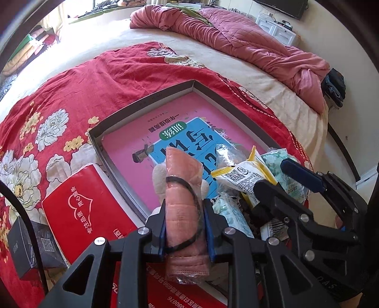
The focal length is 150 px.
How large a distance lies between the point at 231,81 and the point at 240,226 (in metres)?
0.351

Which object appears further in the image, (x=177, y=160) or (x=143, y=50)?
(x=143, y=50)

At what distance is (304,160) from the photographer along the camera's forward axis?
24.1 cm

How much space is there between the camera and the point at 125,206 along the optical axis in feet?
0.335

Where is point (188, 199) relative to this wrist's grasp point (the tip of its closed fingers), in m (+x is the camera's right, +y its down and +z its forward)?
(0.001, -0.013, -0.040)

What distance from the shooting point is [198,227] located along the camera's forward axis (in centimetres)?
8.5

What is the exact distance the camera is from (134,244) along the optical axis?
0.065 m

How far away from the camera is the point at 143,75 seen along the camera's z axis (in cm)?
28.2

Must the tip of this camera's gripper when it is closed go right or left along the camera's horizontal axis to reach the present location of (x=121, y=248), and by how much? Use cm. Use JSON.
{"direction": "left", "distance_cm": 3.8}

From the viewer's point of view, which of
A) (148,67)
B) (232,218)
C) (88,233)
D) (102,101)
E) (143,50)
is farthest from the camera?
(143,50)

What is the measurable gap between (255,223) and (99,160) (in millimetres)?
215

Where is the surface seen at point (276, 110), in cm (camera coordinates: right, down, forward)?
(23.3, -14.6, 31.4)

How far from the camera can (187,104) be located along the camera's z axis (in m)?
0.257

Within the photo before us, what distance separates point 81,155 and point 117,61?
12.35 inches

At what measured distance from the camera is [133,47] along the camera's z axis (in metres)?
0.372

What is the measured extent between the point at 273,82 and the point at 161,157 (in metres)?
0.508

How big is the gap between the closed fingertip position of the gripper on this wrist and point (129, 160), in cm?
11.0

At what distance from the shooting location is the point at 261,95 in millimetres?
332

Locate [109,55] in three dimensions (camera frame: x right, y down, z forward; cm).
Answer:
(-25.9, -36.3, 32.0)

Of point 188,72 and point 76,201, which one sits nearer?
point 76,201

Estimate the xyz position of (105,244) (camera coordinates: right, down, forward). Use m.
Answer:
(-0.045, 0.043, 0.062)

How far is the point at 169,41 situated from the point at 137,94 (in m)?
0.449

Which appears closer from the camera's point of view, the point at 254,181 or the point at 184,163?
the point at 184,163

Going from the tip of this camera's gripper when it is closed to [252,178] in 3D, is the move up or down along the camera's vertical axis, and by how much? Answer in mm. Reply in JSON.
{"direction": "up", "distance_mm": 24}

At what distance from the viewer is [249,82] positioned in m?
0.355

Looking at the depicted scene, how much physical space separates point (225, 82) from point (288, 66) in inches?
16.13

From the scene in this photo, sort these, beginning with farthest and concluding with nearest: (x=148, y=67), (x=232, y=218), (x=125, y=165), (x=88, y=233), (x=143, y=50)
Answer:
(x=143, y=50) → (x=148, y=67) → (x=125, y=165) → (x=232, y=218) → (x=88, y=233)
